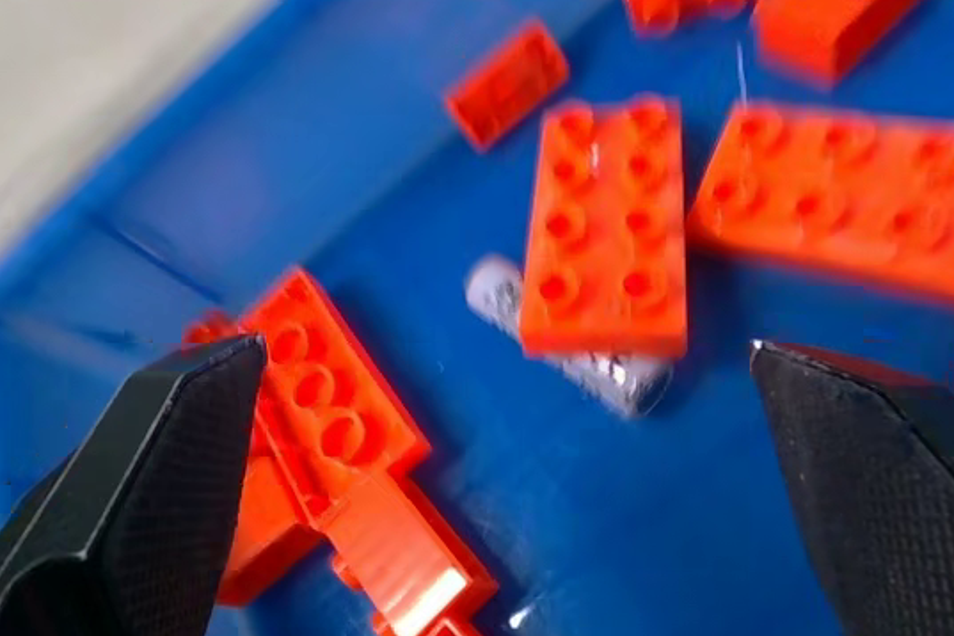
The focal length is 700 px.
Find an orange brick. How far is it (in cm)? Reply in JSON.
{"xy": [604, 278], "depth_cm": 14.2}
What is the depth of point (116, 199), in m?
0.173
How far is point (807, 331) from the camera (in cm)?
13.6
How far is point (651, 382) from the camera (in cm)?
14.1
